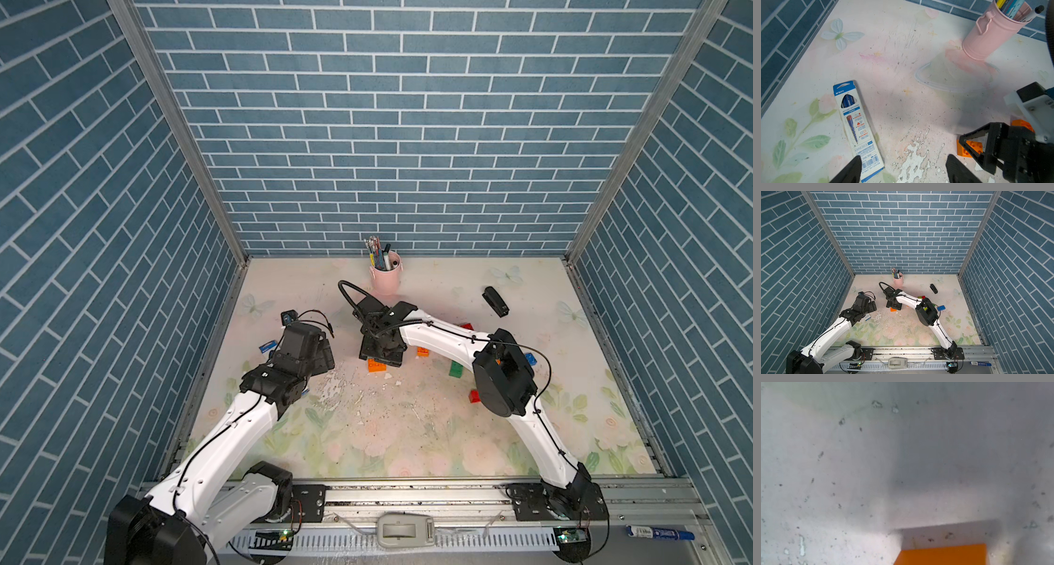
Can you tell how far pixel column 1013, row 508 is from the camera (cm)? Round it.
about 9 cm
Between pixel column 1030, row 501 and pixel column 965, row 468, how far is it (cm)? Round it.
about 3 cm
Compute the depth of pixel column 889, row 436 in camera coordinates. (in cm) Round it.
about 10 cm
How far back from the lens is pixel column 765, row 432 (cm)? Round it.
about 13 cm
How far is pixel column 965, row 468 from where the picture was taken (cm)? Round it.
about 9 cm
Relative to pixel column 1030, row 487, how far back does pixel column 863, row 438 sit (cm)? Round it.
about 2 cm
Given 3.8 cm, is pixel column 1030, row 501 nearer the camera than that? Yes or no?
no
